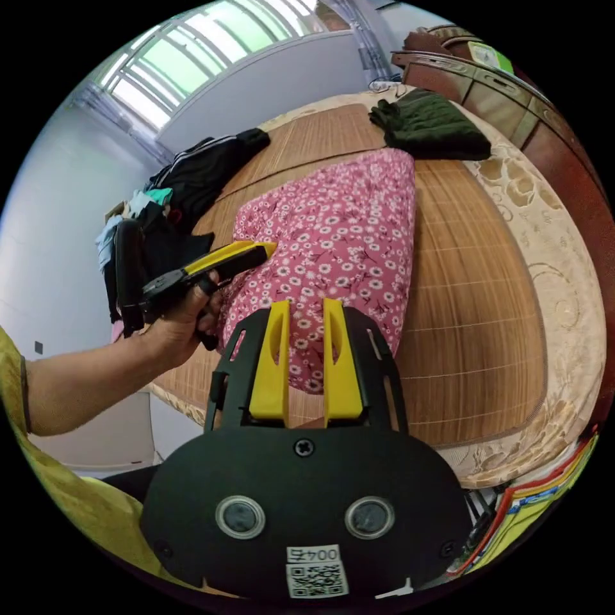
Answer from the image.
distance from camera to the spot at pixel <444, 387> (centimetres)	19
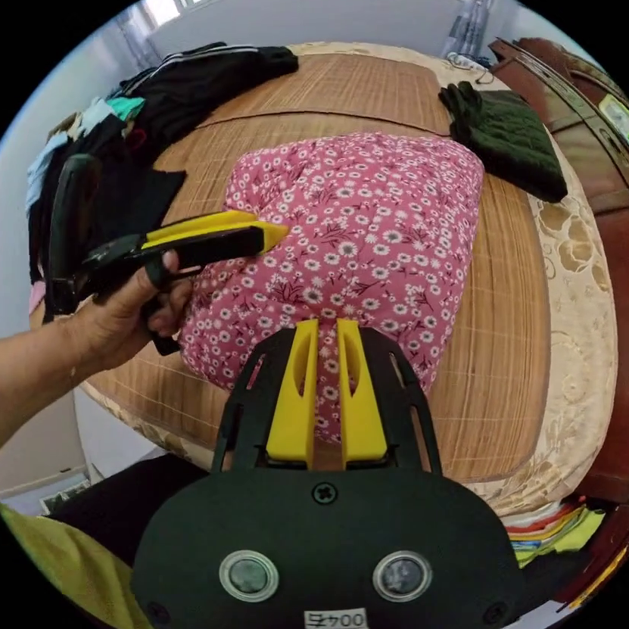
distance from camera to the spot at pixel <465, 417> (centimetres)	22
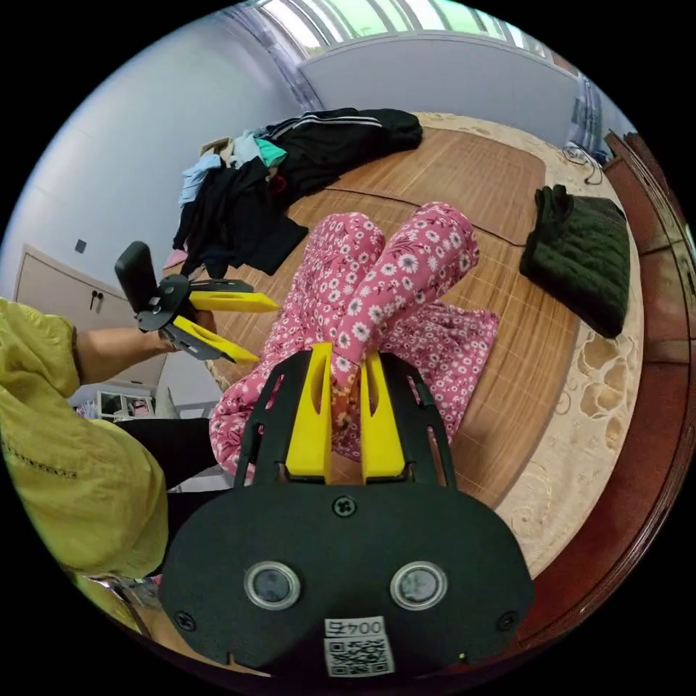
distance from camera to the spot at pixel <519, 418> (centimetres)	27
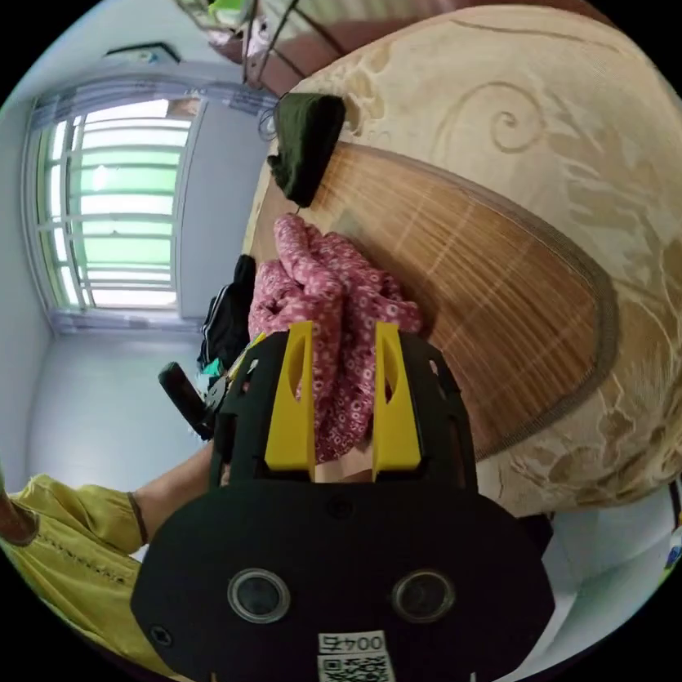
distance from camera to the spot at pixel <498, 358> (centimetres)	15
